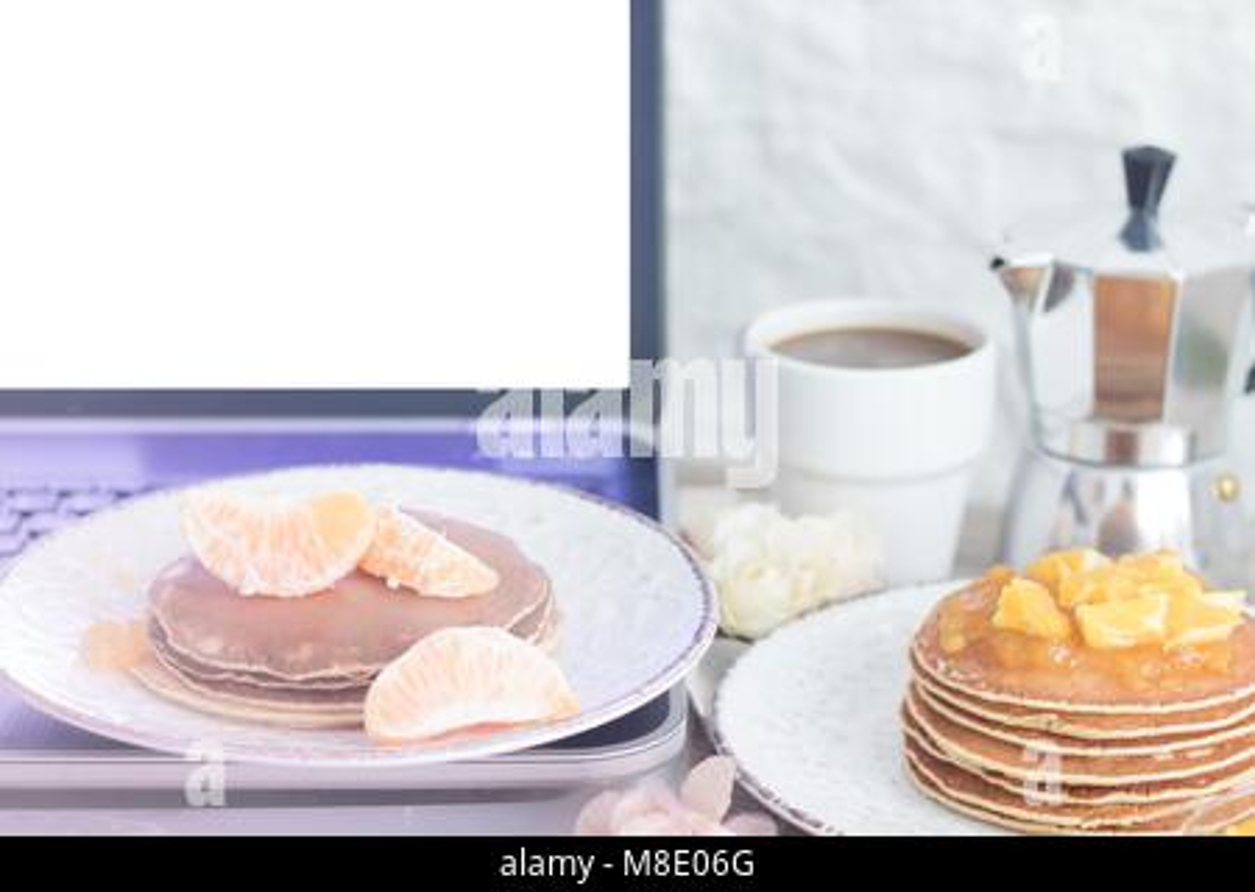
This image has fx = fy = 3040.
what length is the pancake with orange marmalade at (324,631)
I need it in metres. 0.118 m.
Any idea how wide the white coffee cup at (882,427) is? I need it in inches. 3.3 in.
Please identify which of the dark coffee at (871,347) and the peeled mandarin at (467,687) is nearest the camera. The peeled mandarin.
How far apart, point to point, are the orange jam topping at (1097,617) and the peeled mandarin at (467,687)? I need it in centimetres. 17.8 cm.
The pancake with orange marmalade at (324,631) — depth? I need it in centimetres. 84.7 cm.
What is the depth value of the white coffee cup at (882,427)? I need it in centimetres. 102.5 cm.
